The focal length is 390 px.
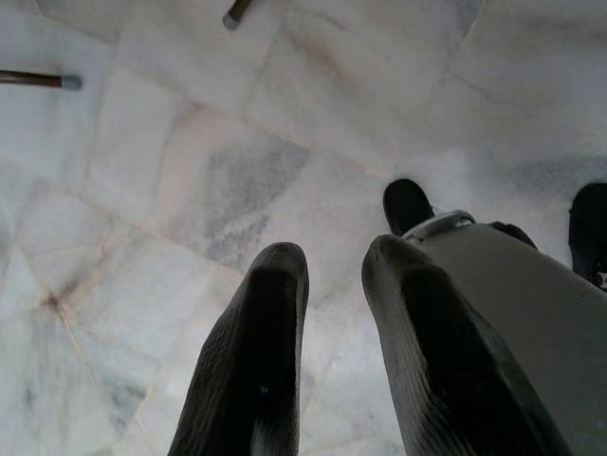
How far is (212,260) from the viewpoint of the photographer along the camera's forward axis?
2.332ft

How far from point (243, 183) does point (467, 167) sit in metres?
0.377

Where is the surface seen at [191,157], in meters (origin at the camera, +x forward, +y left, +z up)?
(0.699, 0.208, 0.128)

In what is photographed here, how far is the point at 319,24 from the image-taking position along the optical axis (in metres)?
0.638

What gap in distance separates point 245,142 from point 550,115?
1.612ft

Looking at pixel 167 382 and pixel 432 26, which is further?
pixel 167 382

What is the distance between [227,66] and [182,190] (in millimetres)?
235

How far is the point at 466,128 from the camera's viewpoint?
610 mm

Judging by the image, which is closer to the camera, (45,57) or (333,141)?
(333,141)

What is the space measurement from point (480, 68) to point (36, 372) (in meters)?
1.036

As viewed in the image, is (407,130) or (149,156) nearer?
(407,130)

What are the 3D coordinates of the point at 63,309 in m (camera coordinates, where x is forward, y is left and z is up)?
(0.789, 0.499, -0.168)

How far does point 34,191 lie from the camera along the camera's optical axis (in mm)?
783

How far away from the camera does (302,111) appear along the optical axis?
65.5 cm

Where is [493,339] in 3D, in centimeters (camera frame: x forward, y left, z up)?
(6.3, -3.1, -1.8)

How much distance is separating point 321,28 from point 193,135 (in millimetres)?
288

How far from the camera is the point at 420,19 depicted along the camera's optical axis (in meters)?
0.609

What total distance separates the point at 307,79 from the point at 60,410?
843 millimetres

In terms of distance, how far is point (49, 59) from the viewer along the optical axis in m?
0.759

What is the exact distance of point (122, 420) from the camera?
0.787m

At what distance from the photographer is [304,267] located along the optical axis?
0.303ft

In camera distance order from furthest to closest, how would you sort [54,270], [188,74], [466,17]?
[54,270], [188,74], [466,17]

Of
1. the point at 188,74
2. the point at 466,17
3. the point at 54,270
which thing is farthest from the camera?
the point at 54,270
